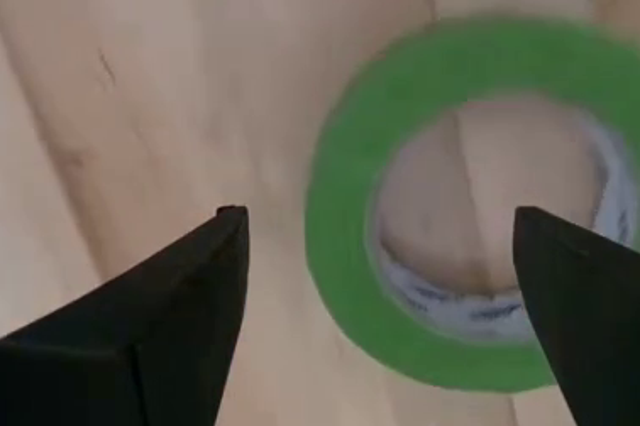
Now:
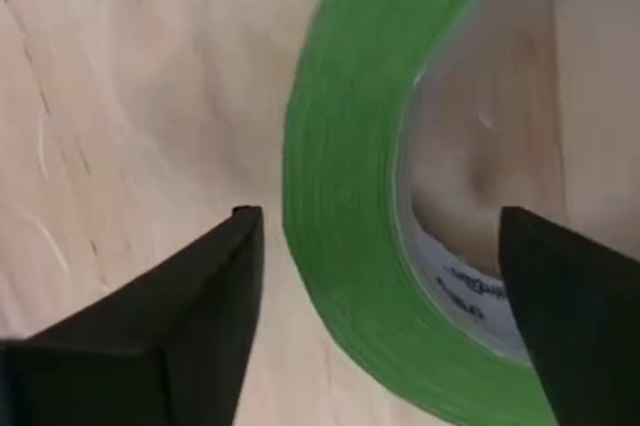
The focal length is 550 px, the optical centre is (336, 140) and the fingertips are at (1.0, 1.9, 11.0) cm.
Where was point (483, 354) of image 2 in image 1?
[430, 333]
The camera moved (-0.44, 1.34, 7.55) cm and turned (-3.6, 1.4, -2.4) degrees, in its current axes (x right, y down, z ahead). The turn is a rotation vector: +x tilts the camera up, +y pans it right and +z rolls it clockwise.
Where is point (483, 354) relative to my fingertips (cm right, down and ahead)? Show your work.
Match in image 1: (430, 333)
Lens distortion: small
Without the rotation = (430, 333) rotated by (3.6, -1.4, 2.4) degrees = (407, 298)
Disparity in x = 407 − 483 = -76 px
Pixels from centre = 407 − 336 = 71 px
Depth = (focal length × move right − pixels from centre × move ahead) / disparity = (550 × (-0.44) − 71 × 7.55) / (-76) = (-242 − 536.05) / (-76) = -778.05 / (-76) = 10.2 cm
Right of the camera = (x − centre x) × depth / focal length = (483 − 336) × 10.2 / 550 = 2.7 cm
Down from the camera = (y − centre y) × depth / focal length = (354 − 140) × 10.2 / 550 = 4.0 cm
Offset = (right, down, depth) − fingertips = (2.7, 4.0, 10.2) − (1.0, 1.9, 11.0) = (1.7, 2.1, -0.8) cm
Between the fingers? maybe
